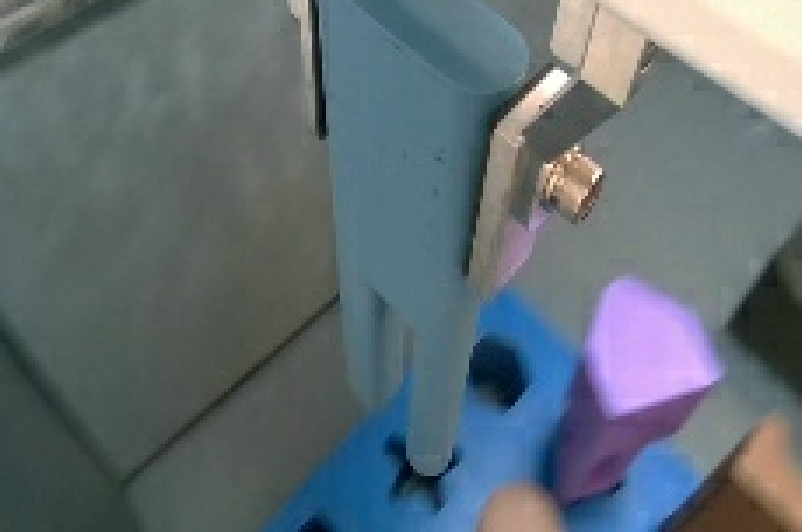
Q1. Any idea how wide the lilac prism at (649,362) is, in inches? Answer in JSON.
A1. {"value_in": 2.0}

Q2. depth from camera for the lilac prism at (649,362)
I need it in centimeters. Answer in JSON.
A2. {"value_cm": 24.3}

